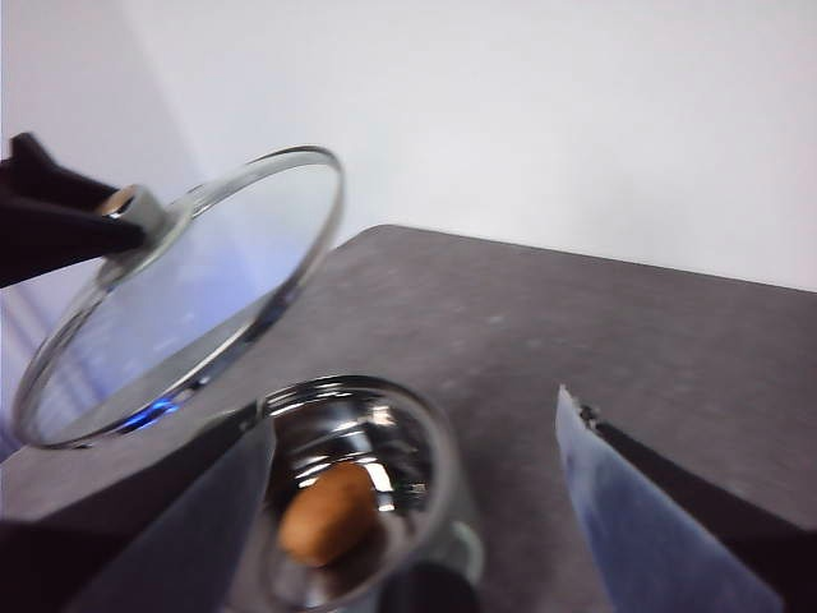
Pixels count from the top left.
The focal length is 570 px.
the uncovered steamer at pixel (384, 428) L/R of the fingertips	left
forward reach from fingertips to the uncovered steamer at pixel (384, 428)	32.7 centimeters
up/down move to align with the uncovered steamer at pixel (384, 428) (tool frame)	21.9 centimeters down
